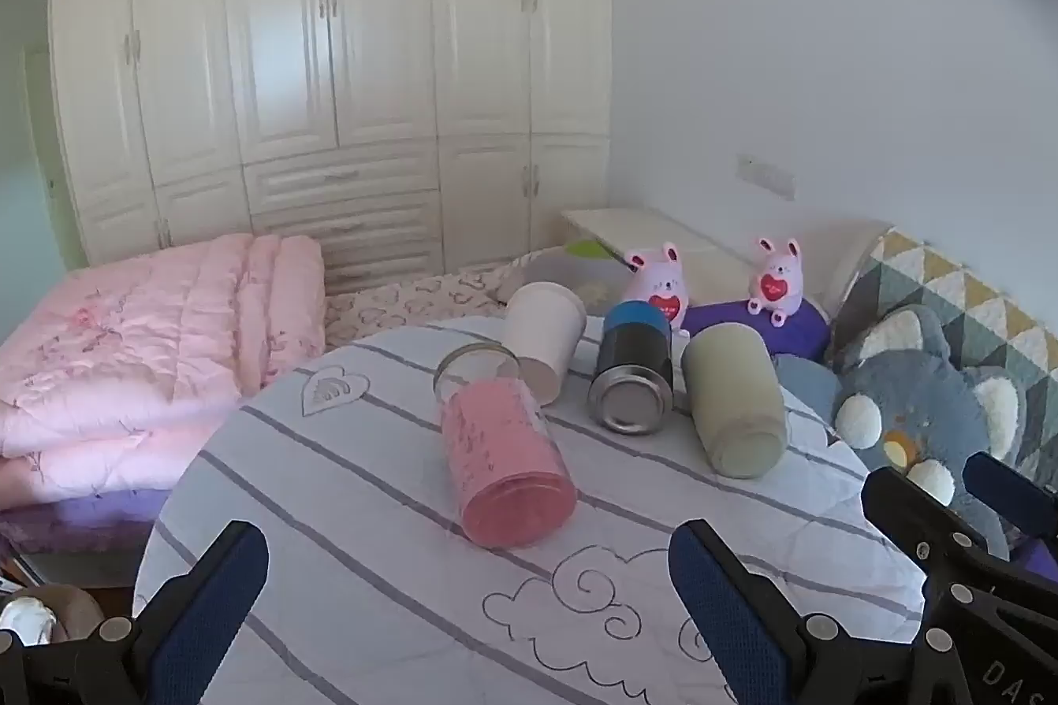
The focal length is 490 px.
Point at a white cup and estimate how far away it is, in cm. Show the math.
Position in the image: (543, 330)
Endpoints: (503, 327), (574, 353)
Size in pixels = √((574 − 503)² + (353 − 327)²) = 76 px
Actual size ≈ 6.1 cm
Distance = focal length × actual size / size in pixels = 490 × 6.1 / 76 = 39.3 cm
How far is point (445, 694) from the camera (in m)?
0.20
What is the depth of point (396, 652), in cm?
22.3
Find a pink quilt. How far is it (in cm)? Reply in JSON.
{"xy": [105, 394], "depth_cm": 68.6}
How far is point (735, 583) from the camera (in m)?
0.08
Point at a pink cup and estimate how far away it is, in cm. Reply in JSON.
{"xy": [516, 493], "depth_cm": 25.5}
